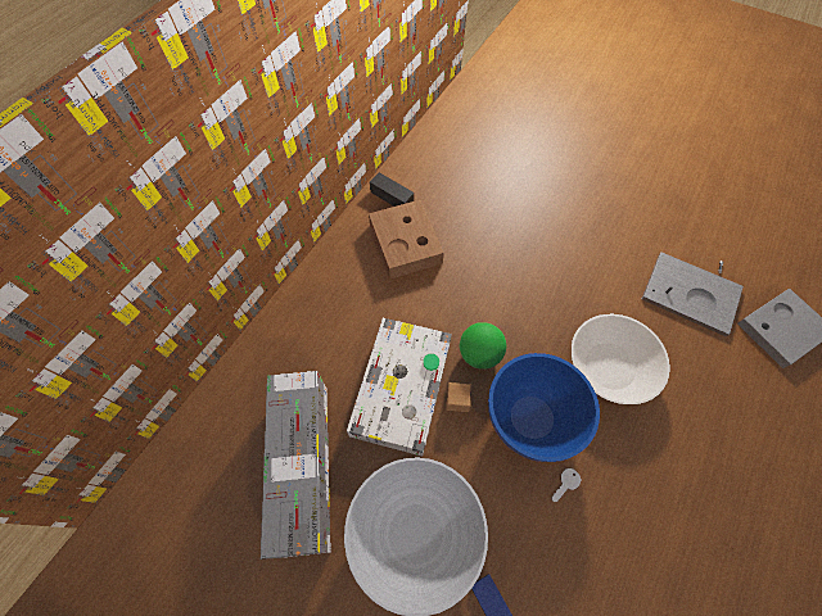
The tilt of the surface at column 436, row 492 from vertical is 48°.
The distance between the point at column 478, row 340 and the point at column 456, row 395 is 0.08 m.
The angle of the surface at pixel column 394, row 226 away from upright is 90°.
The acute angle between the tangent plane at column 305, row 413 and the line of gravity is 90°.
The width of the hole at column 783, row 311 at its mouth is 0.03 m.
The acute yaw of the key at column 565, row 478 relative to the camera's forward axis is 46°.
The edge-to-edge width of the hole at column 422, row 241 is 0.02 m.
